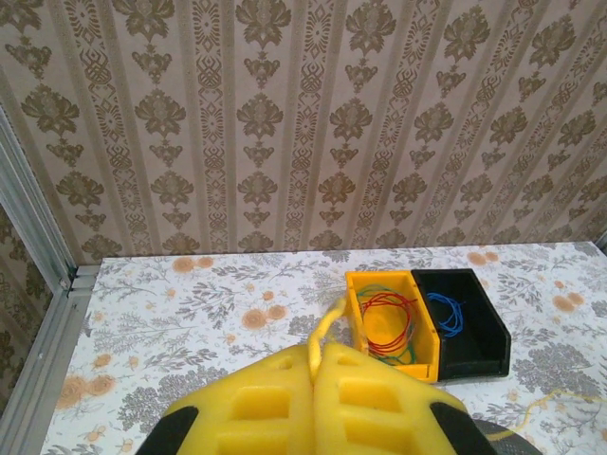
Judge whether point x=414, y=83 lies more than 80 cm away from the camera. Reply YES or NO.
NO
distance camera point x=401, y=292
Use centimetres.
65.3 cm
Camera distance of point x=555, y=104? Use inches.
24.2 in
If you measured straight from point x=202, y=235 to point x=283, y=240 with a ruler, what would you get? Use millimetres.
155 mm
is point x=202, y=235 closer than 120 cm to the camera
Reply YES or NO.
YES
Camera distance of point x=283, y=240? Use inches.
29.0 in
